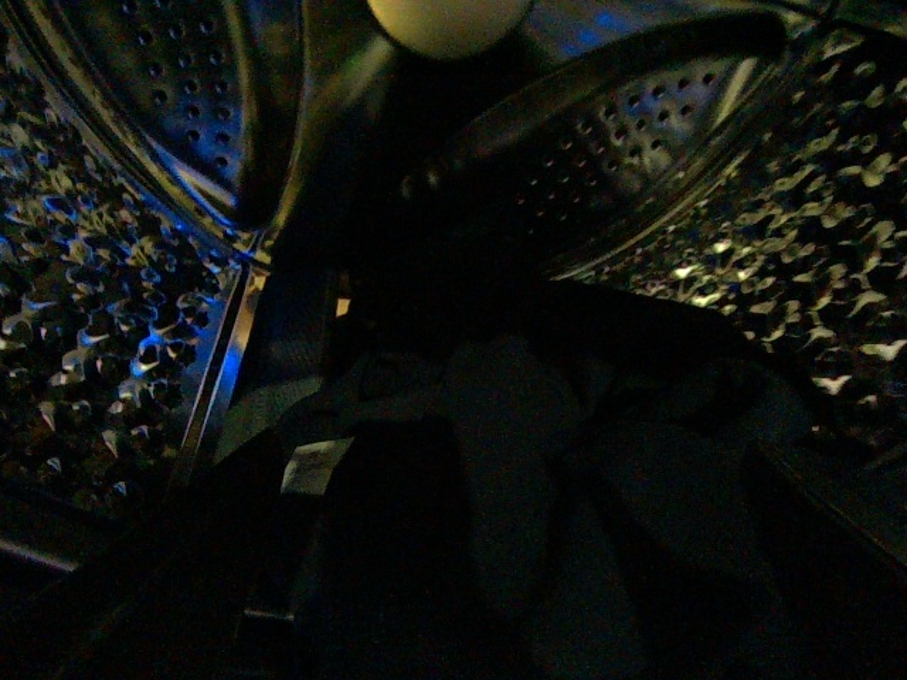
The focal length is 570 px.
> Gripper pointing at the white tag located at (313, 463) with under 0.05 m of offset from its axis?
no
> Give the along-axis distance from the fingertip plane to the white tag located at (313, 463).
Something like 0.089 m.
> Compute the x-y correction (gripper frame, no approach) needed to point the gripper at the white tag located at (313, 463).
Go 0.064 m left and 0.082 m down.
